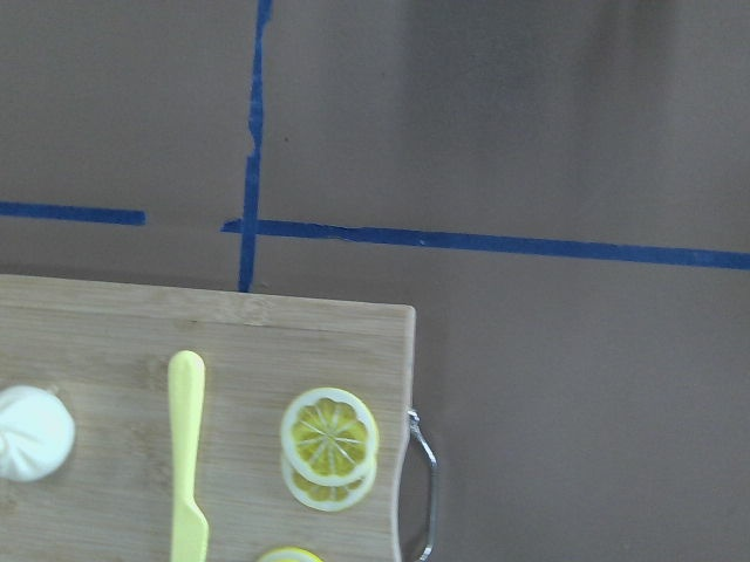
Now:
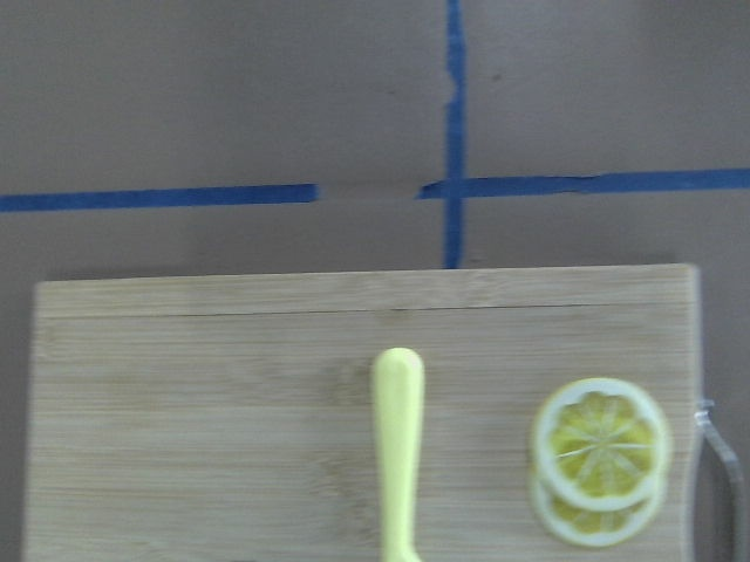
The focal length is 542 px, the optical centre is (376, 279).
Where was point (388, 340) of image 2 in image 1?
[184, 343]
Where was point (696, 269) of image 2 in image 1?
[413, 312]
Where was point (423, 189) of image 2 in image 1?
[225, 224]
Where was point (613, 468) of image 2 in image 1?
[335, 456]
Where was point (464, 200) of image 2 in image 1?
[257, 237]
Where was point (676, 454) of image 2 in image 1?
[386, 450]
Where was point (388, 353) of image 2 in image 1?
[179, 353]
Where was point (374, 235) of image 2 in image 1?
[187, 258]
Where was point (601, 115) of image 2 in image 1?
[367, 176]
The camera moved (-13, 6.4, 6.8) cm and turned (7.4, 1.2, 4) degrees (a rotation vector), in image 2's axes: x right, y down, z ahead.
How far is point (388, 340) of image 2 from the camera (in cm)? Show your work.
In image 1: (184, 343)
Lens distortion: small
Corrected for the turn = (184, 343) rotated by (-7.4, -1.2, -4) degrees = (174, 430)
Disparity in x = 174 - 388 = -214 px
Pixels from centre = 174 - 376 = -202 px
Depth = (focal length * move right - pixels from centre * move ahead) / disparity = (542 * (-13) - (-202) * 6.8) / (-214) = (-7046 - (-1373.6)) / (-214) = -5672.4 / (-214) = 26.5 cm
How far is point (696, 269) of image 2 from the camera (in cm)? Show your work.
In image 1: (413, 312)
Lens distortion: small
Corrected for the turn = (413, 312) rotated by (-7.4, -1.2, -4) degrees = (407, 381)
Disparity in x = 407 - 696 = -289 px
Pixels from centre = 407 - 376 = 31 px
Depth = (focal length * move right - pixels from centre * move ahead) / disparity = (542 * (-13) - 31 * 6.8) / (-289) = (-7046 - 210.8) / (-289) = -7256.8 / (-289) = 25.1 cm
